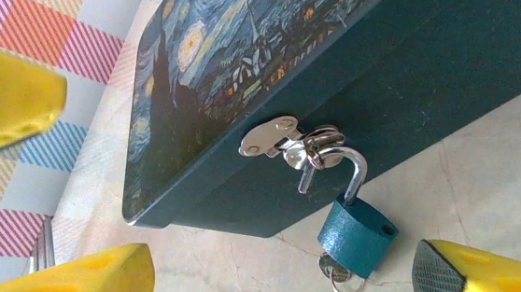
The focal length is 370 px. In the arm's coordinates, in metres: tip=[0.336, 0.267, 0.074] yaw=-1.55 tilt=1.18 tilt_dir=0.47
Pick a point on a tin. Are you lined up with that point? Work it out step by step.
Tin: at (450, 56)
Where the gripper would land if lowered vertically: (413, 280)
Offset right in the picture ≈ 0.045 m
Offset up in the picture ≈ 0.051 m
Picture right, in the arm's axes = (cos(yaw), sin(yaw)) = (cos(-1.55), sin(-1.55)) = (0.021, -1.000)
Picture up, in the arm's axes = (-sin(yaw), cos(yaw)) = (1.000, 0.021)
Move = offset right × picture right + offset up × picture up = 0.045 × (0.021, -1.000) + 0.051 × (1.000, 0.021) = (0.052, -0.044) m
New position = tip + move = (0.336, 0.267) + (0.052, -0.044) = (0.388, 0.223) m
Distance to move = √(0.052² + (-0.044)²) = 0.068 m
Lined up (within 0.02 m)? 0.068 ≥ 0.02, so no
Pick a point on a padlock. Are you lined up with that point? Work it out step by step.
Padlock: at (357, 236)
Where the gripper would land if lowered vertically: (413, 280)
Offset right in the picture ≈ -0.011 m
Offset up in the picture ≈ 0.014 m
Picture right, in the arm's axes = (cos(yaw), sin(yaw)) = (cos(-1.55), sin(-1.55)) = (0.021, -1.000)
Picture up, in the arm's axes = (-sin(yaw), cos(yaw)) = (1.000, 0.021)
Move = offset right × picture right + offset up × picture up = -0.011 × (0.021, -1.000) + 0.014 × (1.000, 0.021) = (0.014, 0.011) m
New position = tip + move = (0.336, 0.267) + (0.014, 0.011) = (0.350, 0.278) m
Distance to move = √(0.014² + 0.011²) = 0.018 m
Lined up (within 0.02 m)? 0.018 < 0.02, so yes
